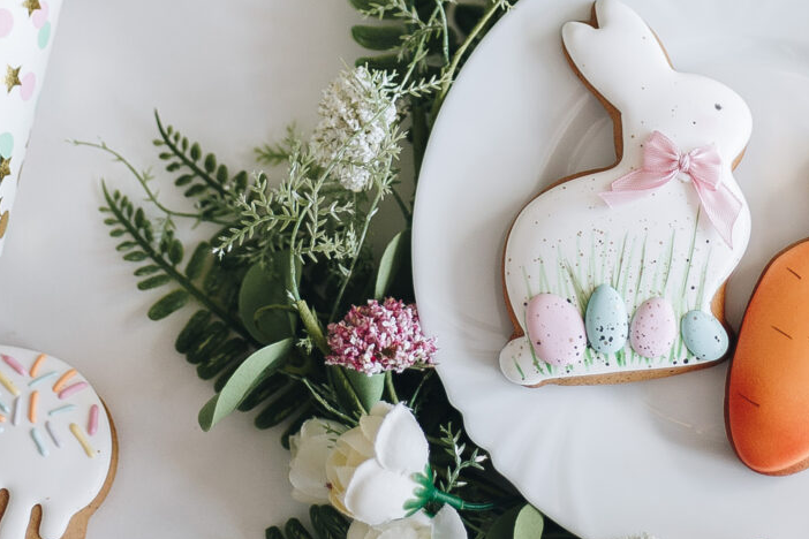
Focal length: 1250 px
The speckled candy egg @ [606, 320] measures 1.3 centimetres across.
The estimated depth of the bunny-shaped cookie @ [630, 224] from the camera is 37.9 centimetres.
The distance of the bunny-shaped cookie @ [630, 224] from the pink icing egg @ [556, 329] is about 3.9 centimetres.
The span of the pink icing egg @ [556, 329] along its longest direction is 2.3 centimetres.
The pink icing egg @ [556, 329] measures 1.7 centimetres across.
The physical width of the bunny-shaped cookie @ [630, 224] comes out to 6.7 centimetres.
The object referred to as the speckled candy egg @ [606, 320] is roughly 2.1 centimetres long.
